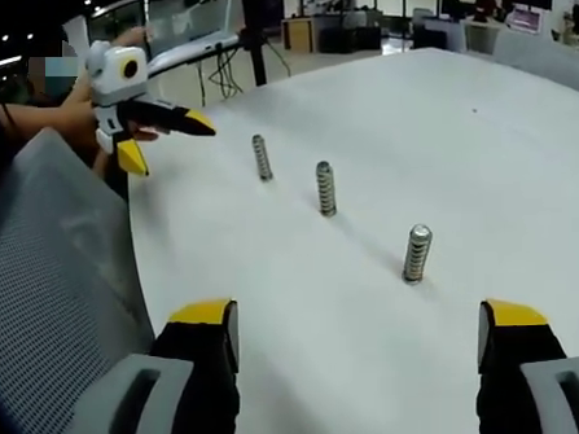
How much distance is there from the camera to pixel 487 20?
4.617ft

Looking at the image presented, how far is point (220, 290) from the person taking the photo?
23.2cm

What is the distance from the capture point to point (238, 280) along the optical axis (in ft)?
0.776

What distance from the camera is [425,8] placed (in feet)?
12.074

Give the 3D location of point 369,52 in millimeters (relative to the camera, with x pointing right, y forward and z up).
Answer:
(1333, 4130, 2947)

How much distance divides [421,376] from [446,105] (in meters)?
0.486

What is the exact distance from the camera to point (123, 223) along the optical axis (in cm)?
35.1

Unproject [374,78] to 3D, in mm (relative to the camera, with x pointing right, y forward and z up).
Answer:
(206, 606, 351)

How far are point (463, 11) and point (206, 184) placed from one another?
5143mm

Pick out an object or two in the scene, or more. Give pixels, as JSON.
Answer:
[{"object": "grey mesh chair", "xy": [40, 267]}]

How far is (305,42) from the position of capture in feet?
15.053

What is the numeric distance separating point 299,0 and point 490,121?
6131 millimetres

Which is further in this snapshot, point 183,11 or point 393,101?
point 183,11

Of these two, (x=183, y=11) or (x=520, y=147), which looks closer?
(x=520, y=147)

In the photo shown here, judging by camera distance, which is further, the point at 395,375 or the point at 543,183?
the point at 543,183

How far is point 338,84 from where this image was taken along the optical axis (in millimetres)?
598

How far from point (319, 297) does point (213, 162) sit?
27.7 centimetres

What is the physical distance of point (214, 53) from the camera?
0.516 metres
